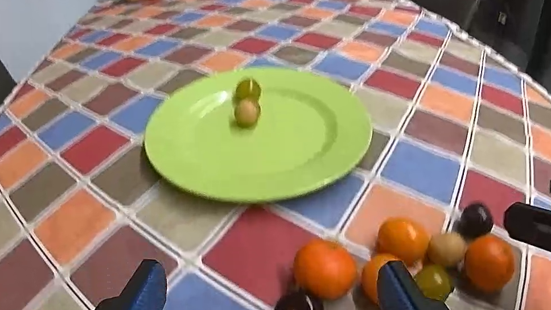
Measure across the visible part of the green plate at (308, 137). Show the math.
Actual size ≈ 21.5 cm
Opposite edges: (145, 135), (370, 135)
Size in the image = 370 - 145 = 225 px
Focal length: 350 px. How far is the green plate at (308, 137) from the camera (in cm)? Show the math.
Distance from the camera = focal length · actual size / size in the image = 350 · 21.5 / 225 = 33.4 cm
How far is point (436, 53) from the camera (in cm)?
51.7
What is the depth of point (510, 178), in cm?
29.5
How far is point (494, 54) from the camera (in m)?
0.529
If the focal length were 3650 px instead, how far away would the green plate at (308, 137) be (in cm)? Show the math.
Distance from the camera = focal length · actual size / size in the image = 3650 · 21.5 / 225 = 348.8 cm
